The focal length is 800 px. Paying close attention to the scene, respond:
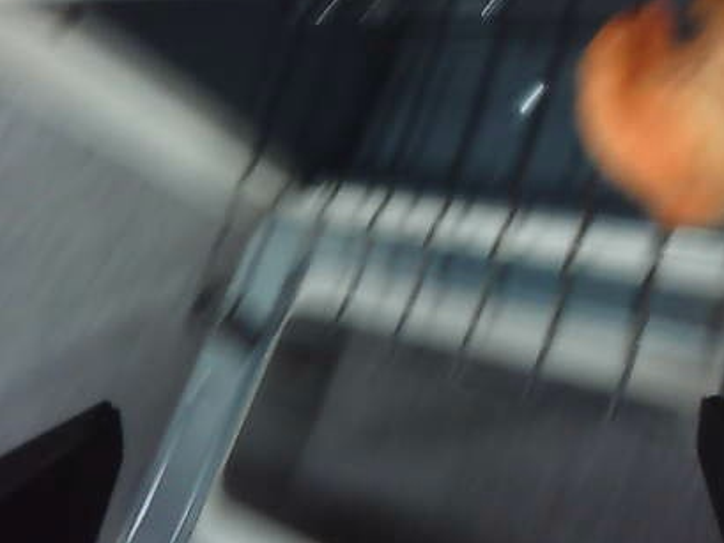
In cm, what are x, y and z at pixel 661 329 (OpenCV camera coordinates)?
(10.3, 2.0, 27.2)

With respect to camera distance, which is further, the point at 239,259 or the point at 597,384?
the point at 239,259

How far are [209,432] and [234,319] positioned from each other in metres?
0.05

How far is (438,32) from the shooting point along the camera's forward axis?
353mm

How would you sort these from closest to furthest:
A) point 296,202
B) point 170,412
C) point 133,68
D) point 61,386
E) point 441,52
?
point 133,68 < point 296,202 < point 441,52 < point 170,412 < point 61,386

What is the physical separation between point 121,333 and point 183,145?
0.17 m

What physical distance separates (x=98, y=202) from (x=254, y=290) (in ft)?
0.49

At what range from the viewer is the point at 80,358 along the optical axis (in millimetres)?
436

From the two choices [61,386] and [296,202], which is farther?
[61,386]

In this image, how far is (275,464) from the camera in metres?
0.34

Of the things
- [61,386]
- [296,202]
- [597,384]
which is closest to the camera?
[597,384]

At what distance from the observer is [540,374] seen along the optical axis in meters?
0.29

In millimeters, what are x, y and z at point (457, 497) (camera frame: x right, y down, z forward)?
(35, 82, 292)

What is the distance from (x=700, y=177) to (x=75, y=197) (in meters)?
0.41

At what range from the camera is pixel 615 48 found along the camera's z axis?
0.552ft

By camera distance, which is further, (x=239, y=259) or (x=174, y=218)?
(x=174, y=218)

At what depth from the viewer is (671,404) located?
26.3 cm

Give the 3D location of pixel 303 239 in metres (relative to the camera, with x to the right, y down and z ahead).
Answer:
(-0.028, -0.015, 0.380)

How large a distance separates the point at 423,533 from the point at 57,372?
0.785ft

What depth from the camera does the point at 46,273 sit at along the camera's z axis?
1.577 ft

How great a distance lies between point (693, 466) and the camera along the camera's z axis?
25.3 cm

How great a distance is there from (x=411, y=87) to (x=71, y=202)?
0.25m

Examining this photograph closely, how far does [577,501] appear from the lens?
269 mm
